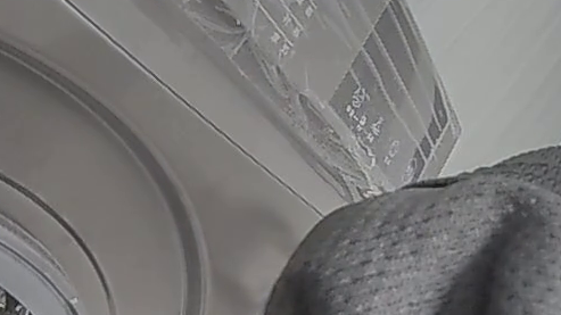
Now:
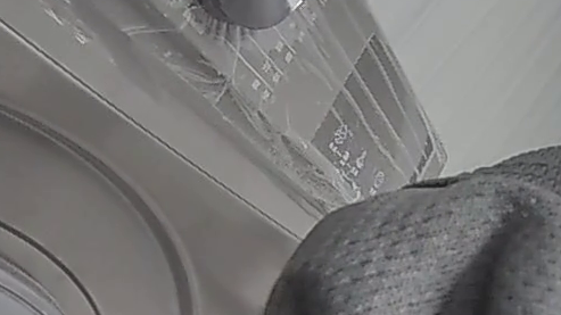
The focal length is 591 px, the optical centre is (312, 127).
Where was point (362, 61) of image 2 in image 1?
[381, 22]
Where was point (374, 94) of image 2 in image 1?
[392, 57]
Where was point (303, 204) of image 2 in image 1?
[317, 168]
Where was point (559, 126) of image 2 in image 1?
[559, 121]
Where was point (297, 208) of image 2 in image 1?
[311, 173]
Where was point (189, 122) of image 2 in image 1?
[205, 75]
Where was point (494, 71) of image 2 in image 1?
[499, 56]
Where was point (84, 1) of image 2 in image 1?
out of view
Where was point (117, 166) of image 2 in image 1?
[130, 119]
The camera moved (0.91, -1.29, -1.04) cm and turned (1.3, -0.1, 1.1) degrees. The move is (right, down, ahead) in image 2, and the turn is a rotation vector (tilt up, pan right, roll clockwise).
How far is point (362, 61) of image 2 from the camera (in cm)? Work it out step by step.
In image 1: (381, 22)
Lens distortion: small
With the camera's turn undone = (381, 22) rotated by (-1.3, 0.1, -1.1) degrees = (380, 34)
Shift in y = 34 − 61 = -27 px
Pixels from centre = 34 − 127 = -93 px
Depth = (focal length × move down − pixels from centre × move ahead) ÷ shift = (591 × (-1.29) − (-93) × (-1.04)) ÷ (-27) = (-762.39 − 96.72) ÷ (-27) = -859.11 ÷ (-27) = 31.8 cm
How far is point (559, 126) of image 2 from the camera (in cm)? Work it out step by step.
In image 1: (559, 121)
Lens distortion: too large to triangulate
Depth ≈ 231.0 cm
